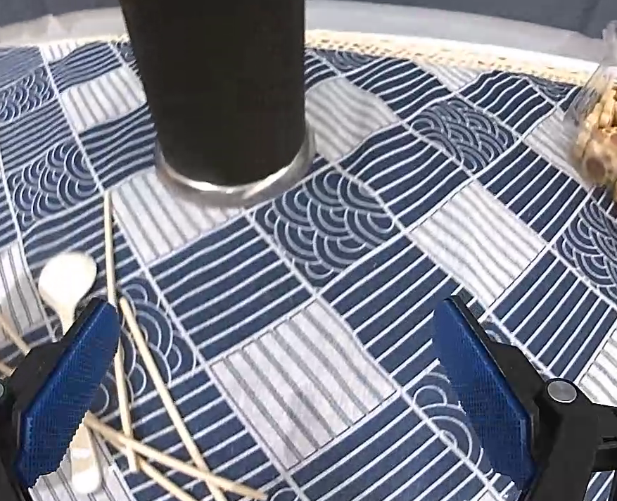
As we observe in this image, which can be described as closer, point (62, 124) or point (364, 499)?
point (364, 499)

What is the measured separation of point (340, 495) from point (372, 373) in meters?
0.069

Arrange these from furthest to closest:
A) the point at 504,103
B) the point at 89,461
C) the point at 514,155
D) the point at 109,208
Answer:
the point at 504,103, the point at 514,155, the point at 109,208, the point at 89,461

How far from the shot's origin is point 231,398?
8.62 inches

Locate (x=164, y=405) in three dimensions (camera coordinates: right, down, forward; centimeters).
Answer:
(-7.5, 8.6, 21.4)

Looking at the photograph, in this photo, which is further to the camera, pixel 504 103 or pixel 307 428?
pixel 504 103

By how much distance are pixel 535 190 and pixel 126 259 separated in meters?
0.296

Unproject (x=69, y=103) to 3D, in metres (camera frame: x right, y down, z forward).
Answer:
(-0.221, -0.131, 0.339)

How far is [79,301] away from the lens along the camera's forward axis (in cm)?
23.5

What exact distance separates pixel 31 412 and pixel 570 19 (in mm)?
583

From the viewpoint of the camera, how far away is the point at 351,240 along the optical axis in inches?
10.70

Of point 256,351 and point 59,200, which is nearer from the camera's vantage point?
point 256,351

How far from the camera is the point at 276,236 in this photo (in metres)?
0.273

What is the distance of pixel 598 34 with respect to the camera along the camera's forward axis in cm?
40.4

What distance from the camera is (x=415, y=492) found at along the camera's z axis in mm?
194

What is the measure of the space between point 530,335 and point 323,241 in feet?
0.475

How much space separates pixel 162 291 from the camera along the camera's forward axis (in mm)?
250

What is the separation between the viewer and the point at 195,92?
214 millimetres

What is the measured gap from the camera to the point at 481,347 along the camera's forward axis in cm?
9.3

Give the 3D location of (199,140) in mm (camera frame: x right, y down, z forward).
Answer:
(-65, -65, 246)

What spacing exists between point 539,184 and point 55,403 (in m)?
0.330

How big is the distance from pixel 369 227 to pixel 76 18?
462 millimetres

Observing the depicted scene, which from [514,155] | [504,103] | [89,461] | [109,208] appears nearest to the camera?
[89,461]
